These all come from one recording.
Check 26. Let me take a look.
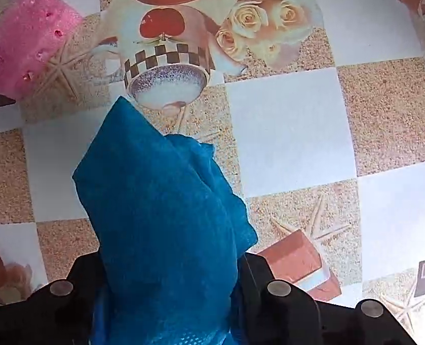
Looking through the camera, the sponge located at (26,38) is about 15 cm away.
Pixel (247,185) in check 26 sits 17 cm from the camera.
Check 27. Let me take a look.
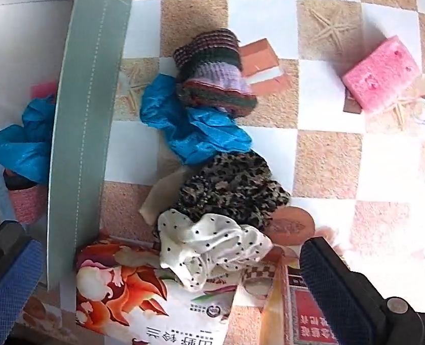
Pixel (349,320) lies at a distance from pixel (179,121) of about 21 cm.
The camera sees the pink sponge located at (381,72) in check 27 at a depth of 24 cm.
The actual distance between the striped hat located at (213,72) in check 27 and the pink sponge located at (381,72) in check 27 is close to 15 cm.
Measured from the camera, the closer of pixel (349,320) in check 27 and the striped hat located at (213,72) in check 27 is pixel (349,320) in check 27.
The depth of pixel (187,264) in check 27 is 23 cm.
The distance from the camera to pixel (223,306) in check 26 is 8 cm.
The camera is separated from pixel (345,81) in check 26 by 16 cm.
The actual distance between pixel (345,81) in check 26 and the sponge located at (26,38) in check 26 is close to 19 cm.
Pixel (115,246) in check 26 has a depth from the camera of 8 cm.
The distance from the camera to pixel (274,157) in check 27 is 29 cm.
